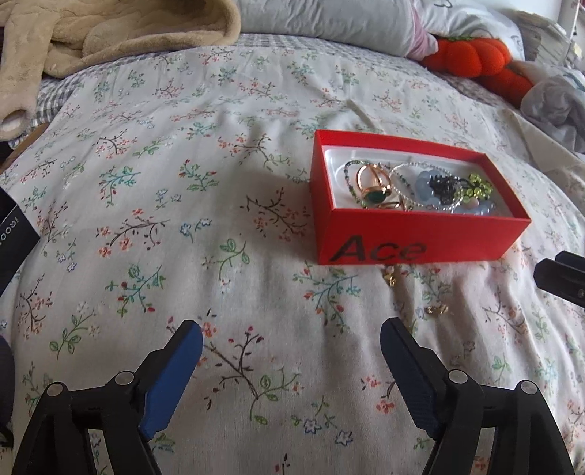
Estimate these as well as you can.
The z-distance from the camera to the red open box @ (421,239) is 6.9 inches.
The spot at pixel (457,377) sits 2.6 inches from the camera.
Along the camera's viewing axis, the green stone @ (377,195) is 7.1 inches out.
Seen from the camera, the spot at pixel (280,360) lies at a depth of 5.8 inches.
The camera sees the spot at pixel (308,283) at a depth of 7.2 inches.
